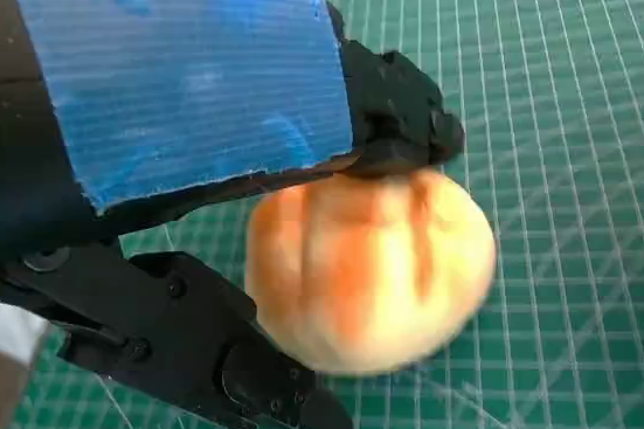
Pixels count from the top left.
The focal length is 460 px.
To grasp the bun @ 368,271, the gripper must open about 76 mm.
